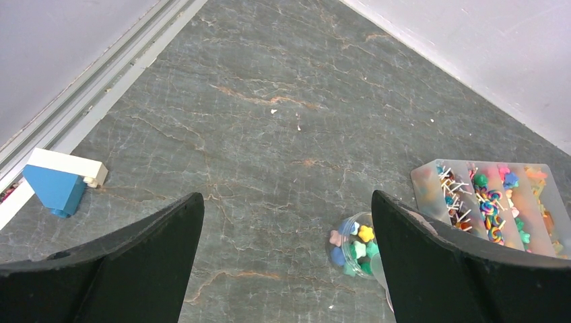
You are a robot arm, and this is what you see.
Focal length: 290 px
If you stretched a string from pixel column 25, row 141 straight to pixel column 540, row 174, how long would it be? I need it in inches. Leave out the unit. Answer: 32.3
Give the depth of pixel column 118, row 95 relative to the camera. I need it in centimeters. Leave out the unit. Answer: 37.9
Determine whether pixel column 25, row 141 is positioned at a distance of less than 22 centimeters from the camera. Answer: No.
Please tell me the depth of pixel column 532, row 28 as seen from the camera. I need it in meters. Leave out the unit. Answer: 0.535
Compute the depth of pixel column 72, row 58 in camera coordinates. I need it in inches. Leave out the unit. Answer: 14.5
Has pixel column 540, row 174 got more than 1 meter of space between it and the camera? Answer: No.
